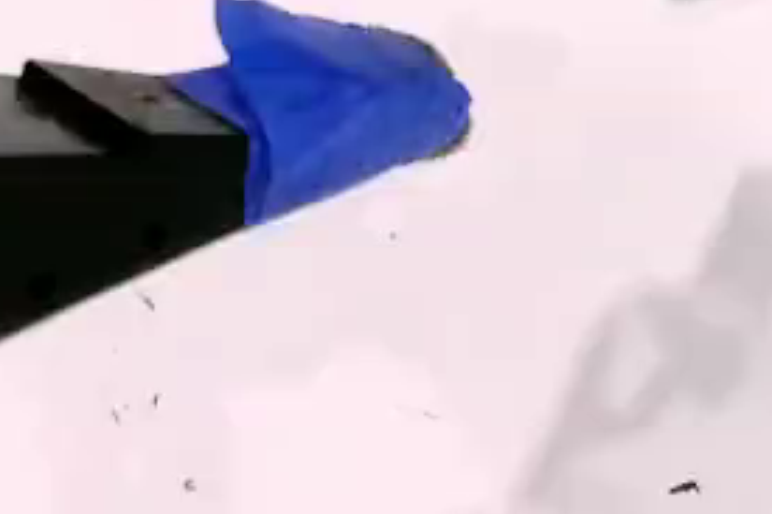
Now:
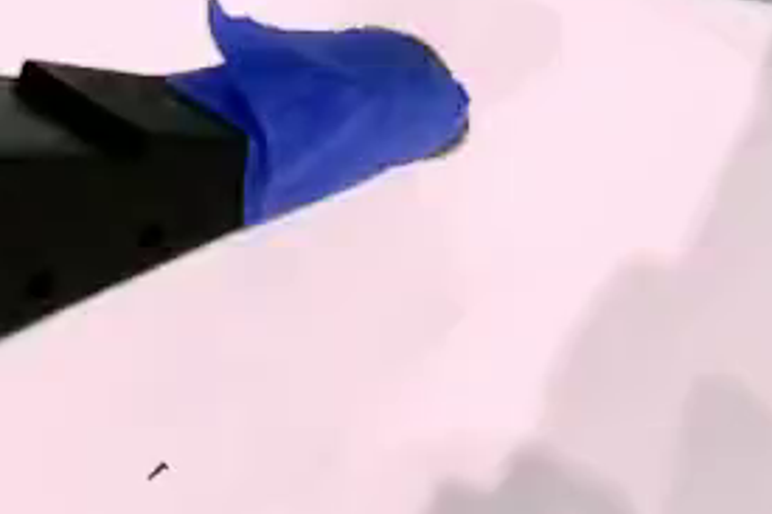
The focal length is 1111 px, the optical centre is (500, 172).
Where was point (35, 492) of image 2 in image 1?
[546, 439]
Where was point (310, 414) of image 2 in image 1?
out of view
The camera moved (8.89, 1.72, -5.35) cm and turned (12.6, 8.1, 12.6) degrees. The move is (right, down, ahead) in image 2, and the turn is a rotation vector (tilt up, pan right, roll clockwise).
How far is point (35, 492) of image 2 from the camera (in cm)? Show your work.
Match in image 1: (546, 439)
Lens distortion: small
Corrected for the turn = (546, 439) rotated by (-12.6, -8.1, -12.6) degrees = (477, 715)
Parallax in x = 477 - 35 = 442 px
Pixels from centre = 477 - 500 = -23 px
Depth = (focal length · move right - pixels from centre · move ahead) / parallax = (1111 · 8.89 - (-23) · (-5.35)) / 442 = (9876.79 - 123.05) / 442 = 9753.74 / 442 = 22.1 cm
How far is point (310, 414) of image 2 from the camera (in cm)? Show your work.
Match in image 1: out of view, so can't triangulate
Depth ≈ 18.4 cm
